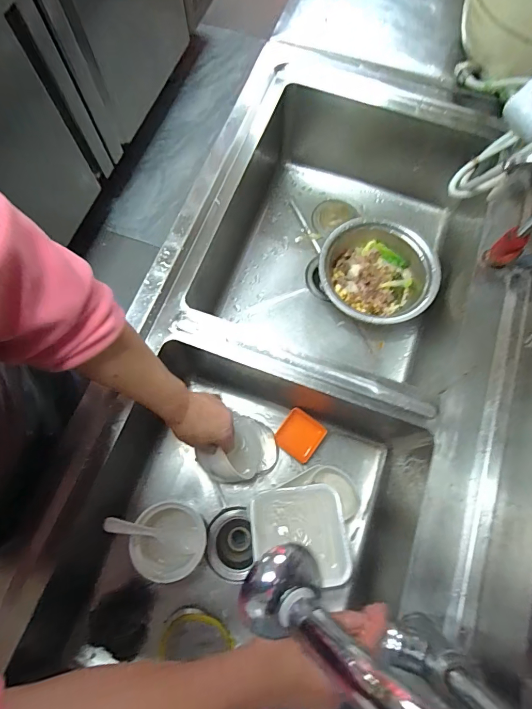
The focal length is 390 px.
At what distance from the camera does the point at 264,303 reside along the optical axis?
812 millimetres

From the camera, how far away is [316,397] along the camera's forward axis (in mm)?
682

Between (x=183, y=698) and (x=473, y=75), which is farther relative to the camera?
(x=473, y=75)

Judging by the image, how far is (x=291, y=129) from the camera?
827 millimetres

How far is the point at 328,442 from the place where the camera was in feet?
2.352

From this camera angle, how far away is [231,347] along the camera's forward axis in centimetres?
56.7

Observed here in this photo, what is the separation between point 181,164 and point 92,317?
1452mm

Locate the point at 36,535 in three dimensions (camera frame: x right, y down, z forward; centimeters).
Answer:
(-28.3, 22.4, 47.5)

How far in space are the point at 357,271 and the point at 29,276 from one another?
2.155ft

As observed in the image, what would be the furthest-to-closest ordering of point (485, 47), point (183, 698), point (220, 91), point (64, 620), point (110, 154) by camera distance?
point (220, 91), point (110, 154), point (485, 47), point (64, 620), point (183, 698)

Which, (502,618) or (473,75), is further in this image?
(473,75)

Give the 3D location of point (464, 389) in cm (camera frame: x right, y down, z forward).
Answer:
(28.2, 5.0, 54.9)

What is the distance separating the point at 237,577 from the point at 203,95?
1.889m

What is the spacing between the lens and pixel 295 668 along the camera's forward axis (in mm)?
308

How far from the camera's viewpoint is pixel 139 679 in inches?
12.49

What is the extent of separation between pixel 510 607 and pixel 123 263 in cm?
149.9

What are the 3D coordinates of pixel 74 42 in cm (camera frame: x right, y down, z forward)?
(-51.7, -84.5, 104.3)

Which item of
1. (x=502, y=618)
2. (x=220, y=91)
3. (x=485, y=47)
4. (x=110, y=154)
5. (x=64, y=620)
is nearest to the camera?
(x=502, y=618)

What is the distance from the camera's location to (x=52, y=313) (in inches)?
12.01

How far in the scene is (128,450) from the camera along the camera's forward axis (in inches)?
23.29

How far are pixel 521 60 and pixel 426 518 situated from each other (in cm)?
76.4

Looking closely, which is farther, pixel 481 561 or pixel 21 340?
pixel 481 561

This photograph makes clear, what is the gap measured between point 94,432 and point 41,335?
244mm
